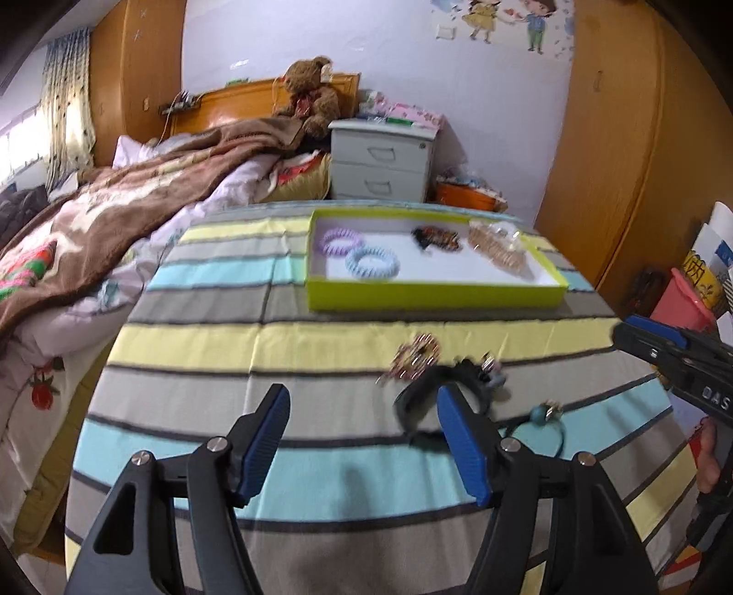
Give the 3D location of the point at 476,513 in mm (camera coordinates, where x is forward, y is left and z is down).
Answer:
(124, -66, 116)

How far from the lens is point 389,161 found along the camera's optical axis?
0.948 metres

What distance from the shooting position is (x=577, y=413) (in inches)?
6.82

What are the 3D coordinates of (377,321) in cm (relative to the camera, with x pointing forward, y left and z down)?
(23.6, -1.2, 0.6)

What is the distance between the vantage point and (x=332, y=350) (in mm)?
210

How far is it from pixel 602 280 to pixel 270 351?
2.981ft

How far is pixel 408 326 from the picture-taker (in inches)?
9.23

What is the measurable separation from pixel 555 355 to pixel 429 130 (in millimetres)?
1114

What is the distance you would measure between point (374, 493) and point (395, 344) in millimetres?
115

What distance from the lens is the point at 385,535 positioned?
0.382ft

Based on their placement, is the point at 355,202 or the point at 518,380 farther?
the point at 355,202

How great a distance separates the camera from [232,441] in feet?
0.252

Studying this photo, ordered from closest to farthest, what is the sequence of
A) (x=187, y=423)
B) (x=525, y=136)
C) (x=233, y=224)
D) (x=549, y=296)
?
(x=187, y=423) → (x=549, y=296) → (x=233, y=224) → (x=525, y=136)

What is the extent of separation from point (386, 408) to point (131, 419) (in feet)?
0.617

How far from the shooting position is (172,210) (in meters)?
0.525

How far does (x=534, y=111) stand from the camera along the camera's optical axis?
931 millimetres

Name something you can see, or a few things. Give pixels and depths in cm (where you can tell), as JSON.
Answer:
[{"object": "teal-bead hair tie", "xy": [545, 419]}, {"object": "striped cloth", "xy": [284, 343], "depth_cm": 21.1}, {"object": "black bangle", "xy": [429, 398]}, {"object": "blue coil tie", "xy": [372, 263]}, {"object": "lime-green tray", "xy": [433, 293], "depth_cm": 23.4}, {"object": "pink-gold bracelet", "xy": [415, 355]}]

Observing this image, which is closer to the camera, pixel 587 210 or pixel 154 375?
pixel 154 375
